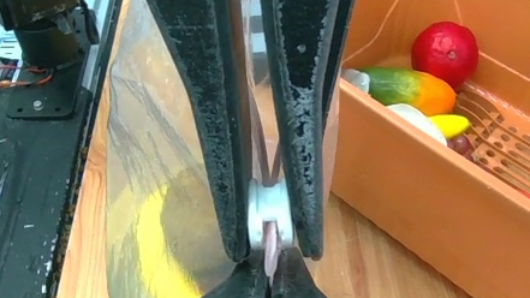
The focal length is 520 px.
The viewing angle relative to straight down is 42 deg.
